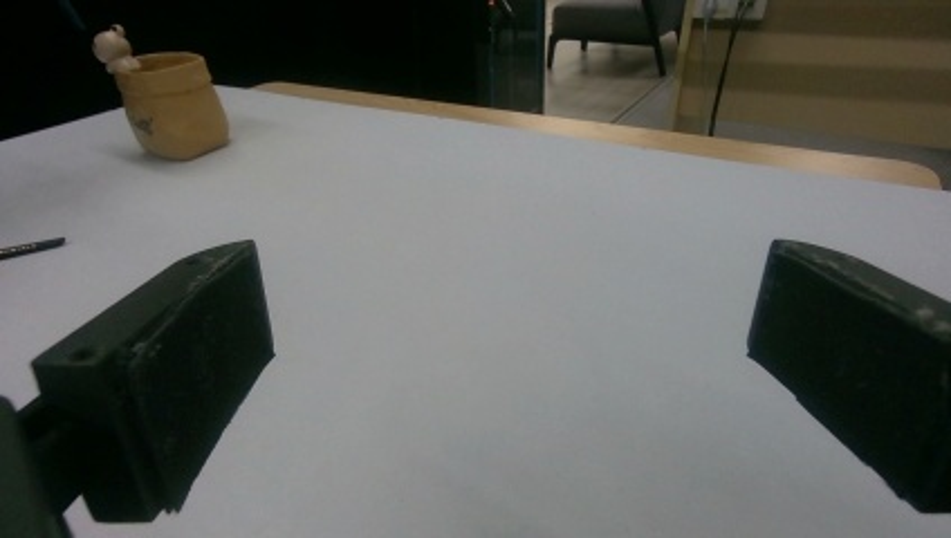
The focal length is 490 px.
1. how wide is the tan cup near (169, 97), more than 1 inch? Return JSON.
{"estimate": true}
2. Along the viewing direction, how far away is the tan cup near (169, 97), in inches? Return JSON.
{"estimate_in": 15.8}
